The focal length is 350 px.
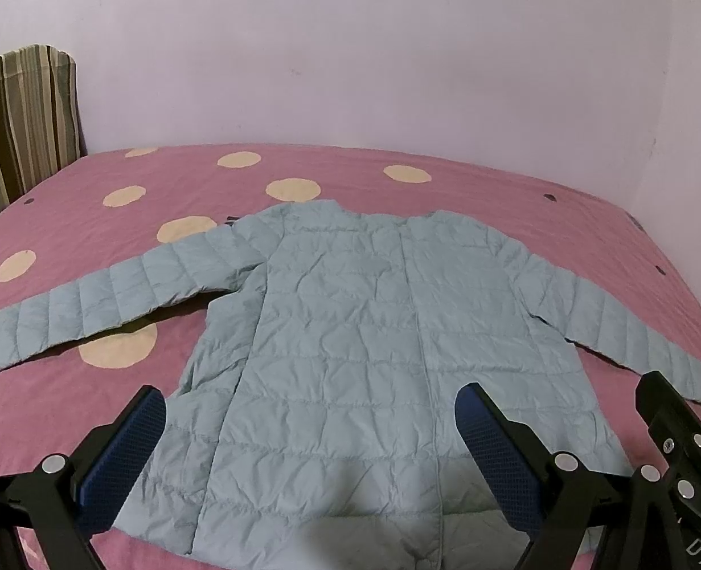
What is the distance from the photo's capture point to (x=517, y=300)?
1.414 ft

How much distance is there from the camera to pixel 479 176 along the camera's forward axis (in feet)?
2.623

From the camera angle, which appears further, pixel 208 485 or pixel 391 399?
pixel 391 399

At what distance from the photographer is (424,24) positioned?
68.6cm

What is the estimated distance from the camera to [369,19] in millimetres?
693

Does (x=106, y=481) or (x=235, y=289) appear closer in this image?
(x=106, y=481)

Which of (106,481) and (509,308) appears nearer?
(106,481)

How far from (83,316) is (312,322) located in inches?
11.62

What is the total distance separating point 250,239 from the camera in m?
0.482

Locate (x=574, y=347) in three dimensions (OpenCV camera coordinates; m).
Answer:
(0.283, 0.074, 0.370)

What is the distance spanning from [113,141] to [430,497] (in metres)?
1.273

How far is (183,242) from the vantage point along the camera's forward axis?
18.51 inches

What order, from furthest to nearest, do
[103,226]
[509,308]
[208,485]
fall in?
1. [103,226]
2. [509,308]
3. [208,485]

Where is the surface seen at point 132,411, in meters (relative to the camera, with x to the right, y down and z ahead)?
(-0.060, 0.035, 0.079)

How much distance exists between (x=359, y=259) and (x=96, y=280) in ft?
1.240

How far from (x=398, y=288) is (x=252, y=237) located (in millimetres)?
218

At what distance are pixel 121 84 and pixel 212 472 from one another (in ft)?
3.783

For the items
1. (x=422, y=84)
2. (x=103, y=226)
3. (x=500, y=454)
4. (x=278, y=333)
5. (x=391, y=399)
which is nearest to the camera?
(x=500, y=454)

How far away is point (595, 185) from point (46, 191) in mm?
1591

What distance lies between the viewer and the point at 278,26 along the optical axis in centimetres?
71.6

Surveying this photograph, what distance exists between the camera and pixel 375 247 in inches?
19.53

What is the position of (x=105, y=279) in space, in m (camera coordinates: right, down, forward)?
(-0.346, -0.011, 0.411)

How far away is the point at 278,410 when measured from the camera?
0.283 metres
